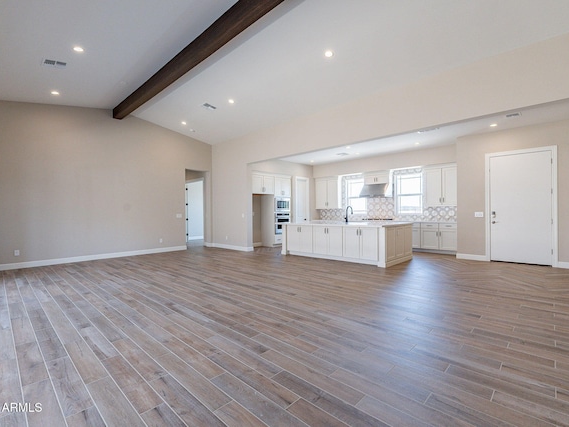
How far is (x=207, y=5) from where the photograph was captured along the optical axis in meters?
3.64

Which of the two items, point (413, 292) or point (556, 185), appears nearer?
point (413, 292)

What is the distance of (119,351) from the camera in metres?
2.42

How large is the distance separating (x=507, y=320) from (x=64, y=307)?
508cm

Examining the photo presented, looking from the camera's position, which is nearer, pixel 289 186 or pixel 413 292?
pixel 413 292

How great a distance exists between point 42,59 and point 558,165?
9196mm

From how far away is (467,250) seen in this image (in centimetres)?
648

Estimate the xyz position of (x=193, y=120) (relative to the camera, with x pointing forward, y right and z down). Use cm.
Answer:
(760, -240, -246)

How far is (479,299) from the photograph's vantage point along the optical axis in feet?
11.7

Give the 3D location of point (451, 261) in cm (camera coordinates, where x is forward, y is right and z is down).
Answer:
(624, 370, 106)

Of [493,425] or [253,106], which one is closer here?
[493,425]

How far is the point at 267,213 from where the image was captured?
31.0 ft

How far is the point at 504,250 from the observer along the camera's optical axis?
597 cm

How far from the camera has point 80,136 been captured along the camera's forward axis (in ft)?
22.9

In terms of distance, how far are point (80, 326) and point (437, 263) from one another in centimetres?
619

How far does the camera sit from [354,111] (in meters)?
5.59

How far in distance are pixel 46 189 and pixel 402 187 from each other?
928cm

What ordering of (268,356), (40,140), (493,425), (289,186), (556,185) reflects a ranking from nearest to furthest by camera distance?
(493,425) → (268,356) → (556,185) → (40,140) → (289,186)

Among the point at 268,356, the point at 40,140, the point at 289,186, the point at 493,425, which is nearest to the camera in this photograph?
the point at 493,425

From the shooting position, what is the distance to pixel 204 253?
26.3ft

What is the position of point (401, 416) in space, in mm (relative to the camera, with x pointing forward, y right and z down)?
(1573, 651, 1128)

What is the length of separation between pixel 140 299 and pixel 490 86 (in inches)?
224

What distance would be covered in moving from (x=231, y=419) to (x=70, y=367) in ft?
4.78
